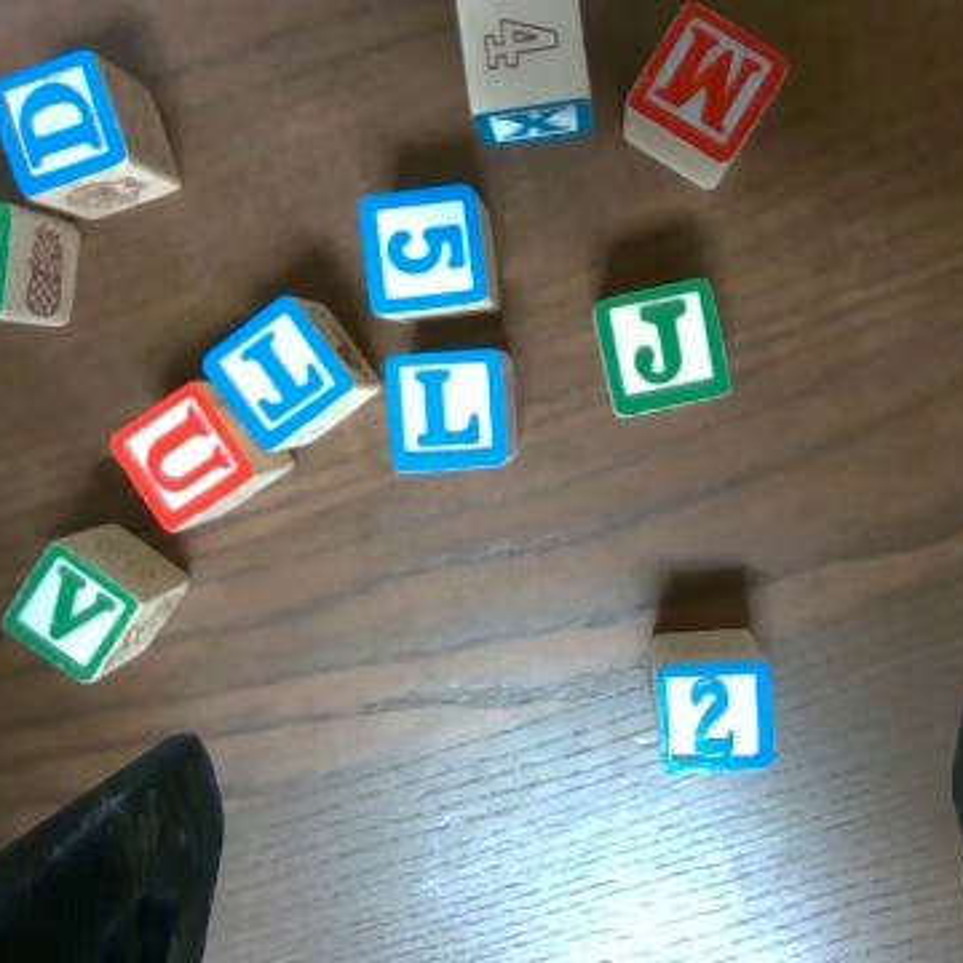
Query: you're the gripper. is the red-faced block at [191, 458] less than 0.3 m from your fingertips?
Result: yep
